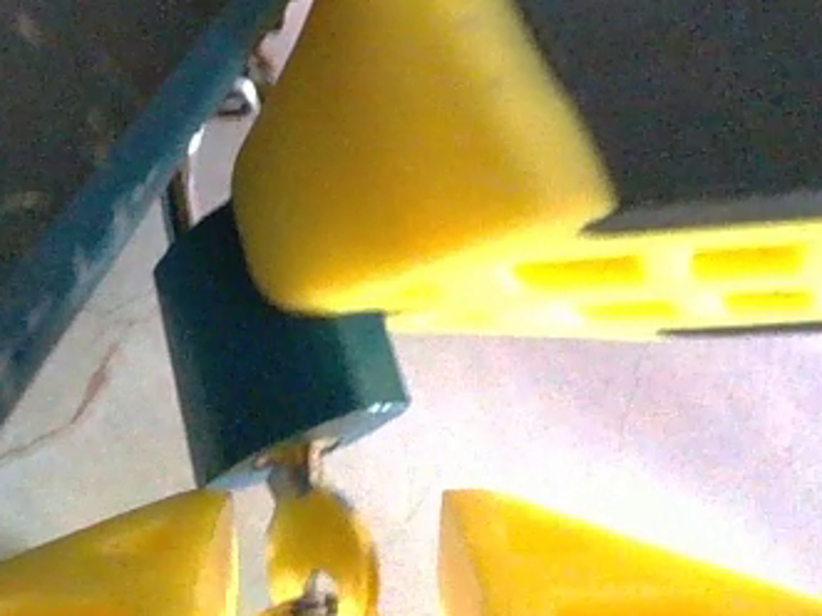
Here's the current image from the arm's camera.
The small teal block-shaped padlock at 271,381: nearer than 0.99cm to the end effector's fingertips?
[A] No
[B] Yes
[A] No
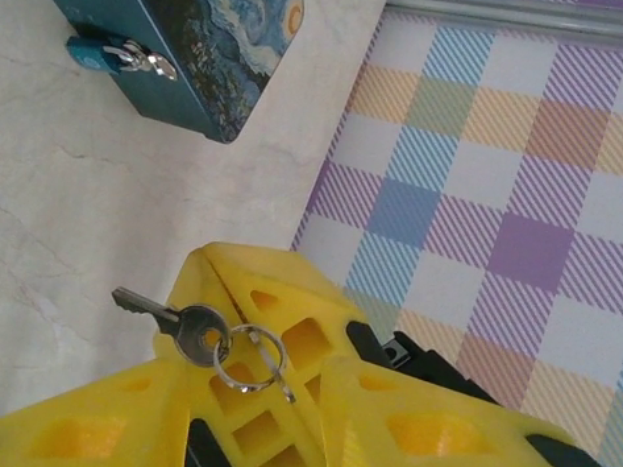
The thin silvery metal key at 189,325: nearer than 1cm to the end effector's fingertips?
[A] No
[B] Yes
[A] No
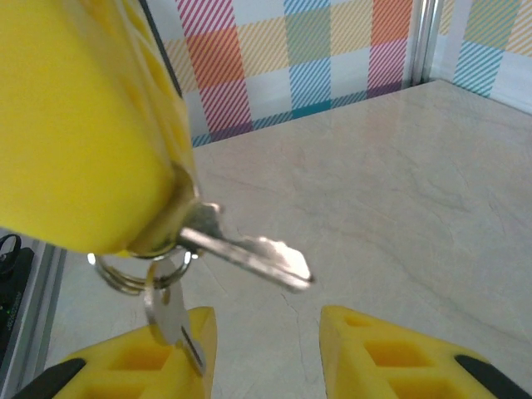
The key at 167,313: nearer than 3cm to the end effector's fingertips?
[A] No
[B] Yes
[A] No
